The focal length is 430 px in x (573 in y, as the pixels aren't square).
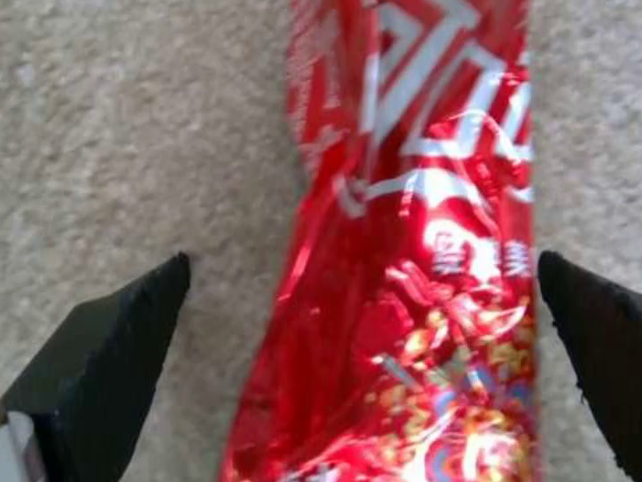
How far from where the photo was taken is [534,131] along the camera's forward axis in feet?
0.430

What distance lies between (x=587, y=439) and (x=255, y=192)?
11.4 centimetres

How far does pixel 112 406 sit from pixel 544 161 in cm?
12.6

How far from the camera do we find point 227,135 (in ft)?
0.408

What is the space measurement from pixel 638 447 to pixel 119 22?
15.0cm

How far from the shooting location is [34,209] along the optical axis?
120 mm

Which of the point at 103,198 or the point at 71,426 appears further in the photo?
the point at 103,198

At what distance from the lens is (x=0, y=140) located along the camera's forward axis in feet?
0.394

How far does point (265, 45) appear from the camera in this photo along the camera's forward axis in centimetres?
12.6

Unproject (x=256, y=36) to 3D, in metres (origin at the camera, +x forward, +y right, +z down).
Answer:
(0.126, -0.018, -0.044)

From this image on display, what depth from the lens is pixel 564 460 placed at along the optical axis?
0.410 feet

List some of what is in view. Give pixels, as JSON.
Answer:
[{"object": "red foil wrapper", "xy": [419, 307]}]

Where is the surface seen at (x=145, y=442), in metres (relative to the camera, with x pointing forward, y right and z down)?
(0.118, -0.049, 0.042)

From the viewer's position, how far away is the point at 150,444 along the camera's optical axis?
0.118 meters

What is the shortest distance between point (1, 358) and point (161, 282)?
0.171 feet

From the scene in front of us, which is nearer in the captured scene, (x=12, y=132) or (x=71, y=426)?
(x=71, y=426)

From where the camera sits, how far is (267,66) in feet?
0.413
